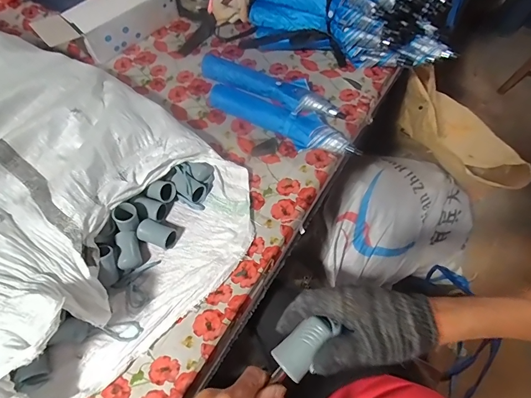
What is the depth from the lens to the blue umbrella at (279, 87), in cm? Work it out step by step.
Opposite edges: (201, 61), (344, 118)
True size across the view ≈ 33.3 cm
Size in the image = √((344 - 201)² + (118 - 61)²) = 154 px
Focal length ≈ 350 px
Distance from the camera = focal length × true size / size in the image = 350 × 33.3 / 154 = 75.7 cm
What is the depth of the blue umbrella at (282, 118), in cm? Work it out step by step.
Opposite edges: (209, 97), (362, 153)
True size across the view ≈ 33.1 cm
Size in the image = √((362 - 209)² + (153 - 97)²) = 163 px
Distance from the camera = focal length × true size / size in the image = 350 × 33.1 / 163 = 71.1 cm
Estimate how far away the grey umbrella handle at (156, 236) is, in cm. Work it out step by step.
Opposite edges: (137, 227), (175, 241)
True size across the view ≈ 7.1 cm
Size in the image = √((175 - 137)² + (241 - 227)²) = 40 px
Distance from the camera = focal length × true size / size in the image = 350 × 7.1 / 40 = 62.1 cm
